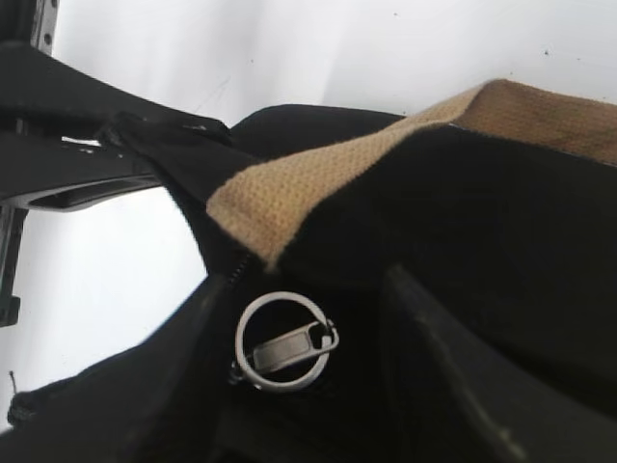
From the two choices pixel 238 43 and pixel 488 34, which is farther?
pixel 238 43

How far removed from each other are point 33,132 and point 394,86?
0.20m

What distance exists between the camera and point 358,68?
29.0 cm

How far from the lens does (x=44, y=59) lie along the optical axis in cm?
15.2

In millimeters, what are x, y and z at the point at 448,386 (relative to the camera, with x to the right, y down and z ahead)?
(21, 26, 73)

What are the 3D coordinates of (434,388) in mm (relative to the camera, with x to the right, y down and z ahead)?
(21, 29, 79)

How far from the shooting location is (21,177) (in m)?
0.15

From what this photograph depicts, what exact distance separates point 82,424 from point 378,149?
10.2 cm

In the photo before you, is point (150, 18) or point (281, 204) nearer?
point (281, 204)

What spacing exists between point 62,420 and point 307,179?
0.253ft

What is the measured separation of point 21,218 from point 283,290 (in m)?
0.11

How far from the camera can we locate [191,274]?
1.140ft

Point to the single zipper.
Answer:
(284, 343)

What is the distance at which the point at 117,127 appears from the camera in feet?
0.43

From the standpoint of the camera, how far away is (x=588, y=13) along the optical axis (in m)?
0.24

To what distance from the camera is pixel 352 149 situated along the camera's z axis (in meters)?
0.14

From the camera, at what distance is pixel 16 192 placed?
150 millimetres

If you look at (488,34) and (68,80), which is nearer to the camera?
(68,80)
